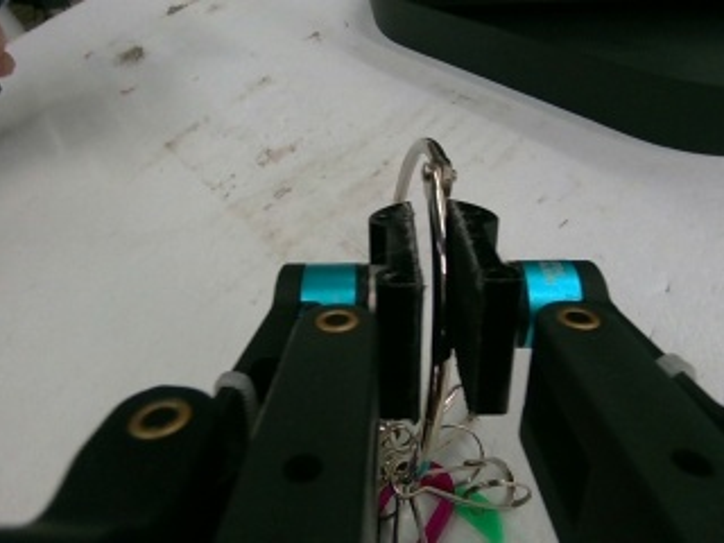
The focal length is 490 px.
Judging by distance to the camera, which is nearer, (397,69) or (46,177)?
(397,69)

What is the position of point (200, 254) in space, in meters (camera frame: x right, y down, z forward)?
(-0.072, -0.008, 0.225)

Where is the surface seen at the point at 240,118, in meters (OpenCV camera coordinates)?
(-0.069, -0.088, 0.285)

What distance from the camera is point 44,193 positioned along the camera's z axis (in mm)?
296

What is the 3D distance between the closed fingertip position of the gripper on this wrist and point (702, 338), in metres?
0.09

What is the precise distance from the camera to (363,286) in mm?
90

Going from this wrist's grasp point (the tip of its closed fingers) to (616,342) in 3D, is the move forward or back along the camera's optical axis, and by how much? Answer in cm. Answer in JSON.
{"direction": "back", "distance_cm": 4.5}

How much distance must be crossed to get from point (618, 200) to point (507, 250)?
46 mm

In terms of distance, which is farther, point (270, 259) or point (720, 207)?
point (270, 259)

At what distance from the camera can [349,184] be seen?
0.741 ft

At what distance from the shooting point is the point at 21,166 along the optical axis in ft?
1.07

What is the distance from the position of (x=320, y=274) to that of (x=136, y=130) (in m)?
0.27

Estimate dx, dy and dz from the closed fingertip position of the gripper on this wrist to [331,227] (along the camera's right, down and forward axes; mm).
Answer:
(-28, -25, 101)

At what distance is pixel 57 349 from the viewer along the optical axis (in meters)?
0.21

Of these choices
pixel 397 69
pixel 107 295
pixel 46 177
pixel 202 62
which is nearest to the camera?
pixel 107 295

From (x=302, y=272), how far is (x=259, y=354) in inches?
0.84

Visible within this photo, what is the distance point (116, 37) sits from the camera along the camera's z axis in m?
0.41

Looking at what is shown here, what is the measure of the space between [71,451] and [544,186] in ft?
0.67

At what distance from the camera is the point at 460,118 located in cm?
23.2

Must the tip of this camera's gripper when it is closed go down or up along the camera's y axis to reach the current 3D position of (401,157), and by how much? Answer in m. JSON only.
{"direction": "up", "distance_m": 0.059}

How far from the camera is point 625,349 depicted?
65 mm

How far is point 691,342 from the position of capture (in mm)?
141

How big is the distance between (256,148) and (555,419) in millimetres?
229

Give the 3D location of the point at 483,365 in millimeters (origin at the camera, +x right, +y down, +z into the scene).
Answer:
(21, 16, 84)

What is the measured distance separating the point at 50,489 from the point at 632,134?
25.4cm

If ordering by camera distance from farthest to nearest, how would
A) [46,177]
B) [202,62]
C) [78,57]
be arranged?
1. [78,57]
2. [202,62]
3. [46,177]

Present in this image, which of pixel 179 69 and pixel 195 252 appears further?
pixel 179 69
